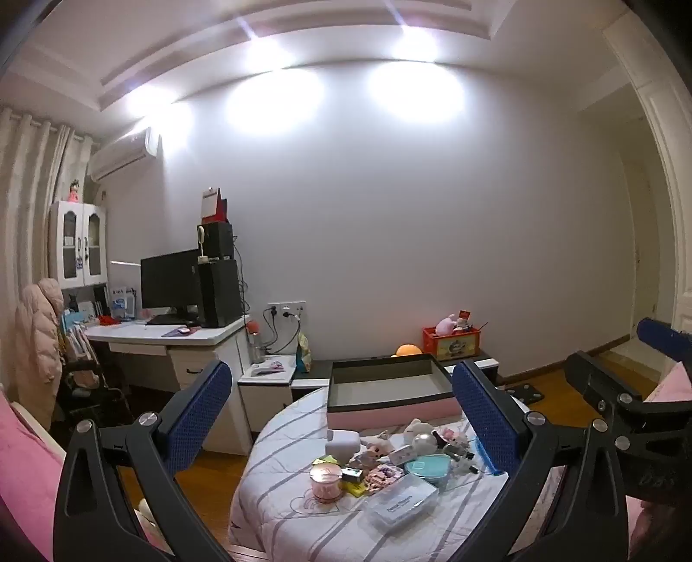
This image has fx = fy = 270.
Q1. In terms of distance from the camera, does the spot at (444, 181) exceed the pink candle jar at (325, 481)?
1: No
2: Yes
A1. 2: Yes

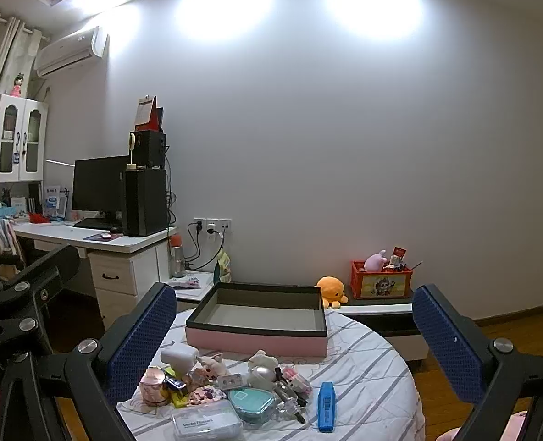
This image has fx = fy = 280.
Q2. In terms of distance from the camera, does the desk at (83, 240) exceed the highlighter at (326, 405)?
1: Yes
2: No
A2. 1: Yes

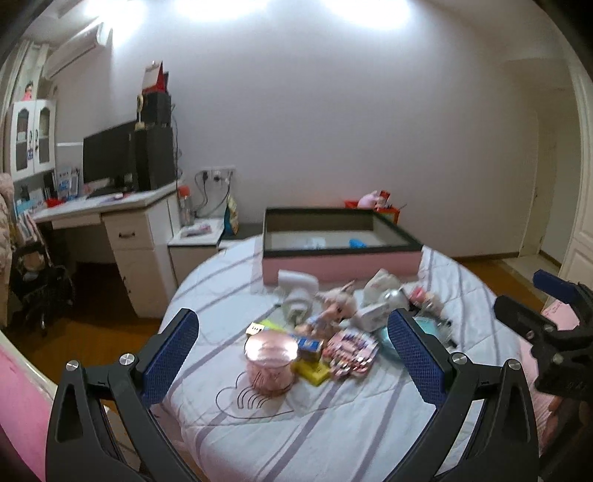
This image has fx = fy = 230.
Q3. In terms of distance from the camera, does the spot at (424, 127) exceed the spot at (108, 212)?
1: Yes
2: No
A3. 1: Yes

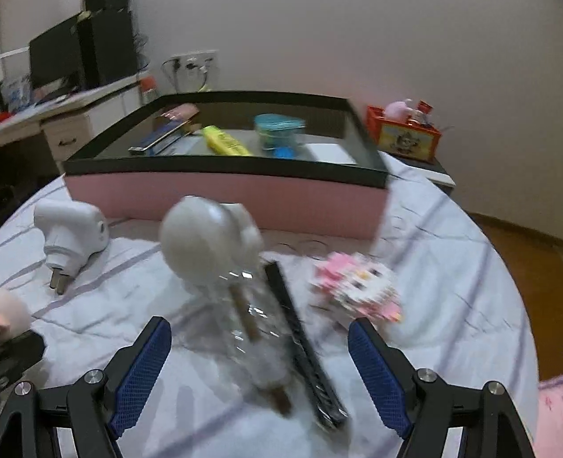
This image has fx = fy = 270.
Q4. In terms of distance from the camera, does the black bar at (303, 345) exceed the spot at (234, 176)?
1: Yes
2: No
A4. 2: No

